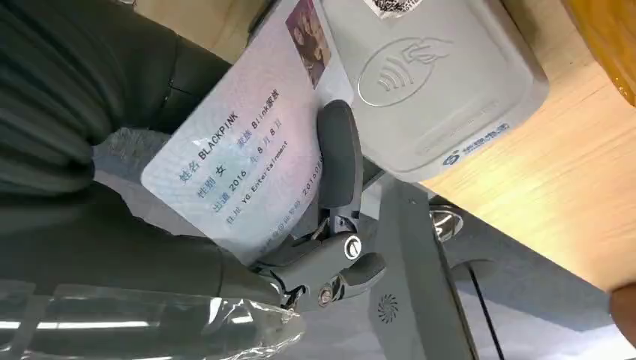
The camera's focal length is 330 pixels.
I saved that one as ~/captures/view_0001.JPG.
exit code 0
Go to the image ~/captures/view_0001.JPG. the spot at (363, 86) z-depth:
0.15 m
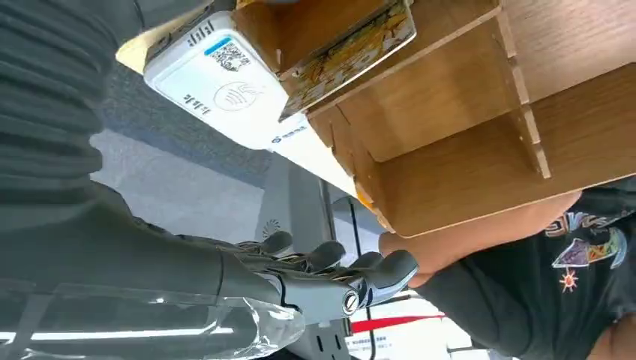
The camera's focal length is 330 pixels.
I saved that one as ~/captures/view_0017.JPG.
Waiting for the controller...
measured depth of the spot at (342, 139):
0.22 m
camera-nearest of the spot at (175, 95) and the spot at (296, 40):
the spot at (296, 40)
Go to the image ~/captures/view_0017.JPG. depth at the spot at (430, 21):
0.16 m
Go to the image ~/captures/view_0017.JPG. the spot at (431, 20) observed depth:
0.16 m
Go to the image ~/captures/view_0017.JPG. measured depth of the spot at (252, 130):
0.29 m
